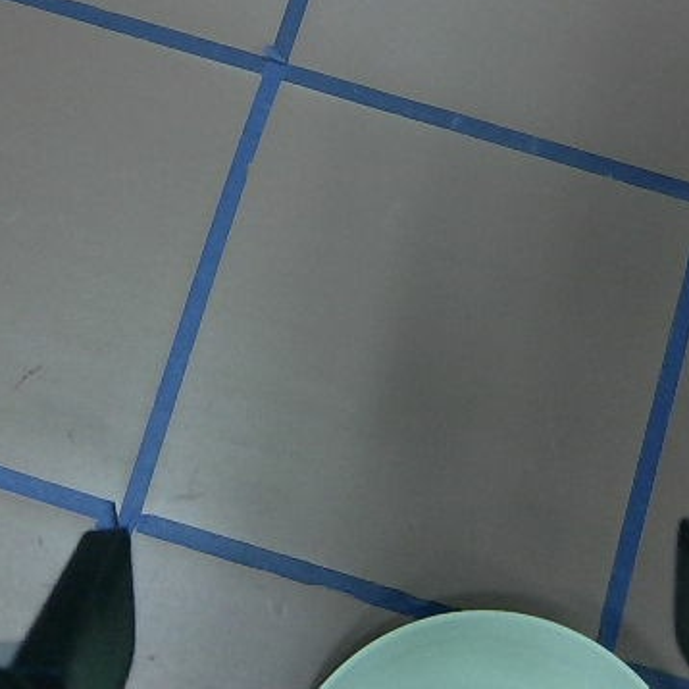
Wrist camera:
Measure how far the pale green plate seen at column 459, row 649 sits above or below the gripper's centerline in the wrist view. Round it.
down: 17 centimeters
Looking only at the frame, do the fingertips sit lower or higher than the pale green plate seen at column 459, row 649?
higher
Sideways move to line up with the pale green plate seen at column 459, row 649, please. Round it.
right: 5 centimeters
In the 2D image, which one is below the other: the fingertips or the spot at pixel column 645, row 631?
the spot at pixel column 645, row 631
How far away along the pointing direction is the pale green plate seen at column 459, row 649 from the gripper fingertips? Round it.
about 24 centimeters
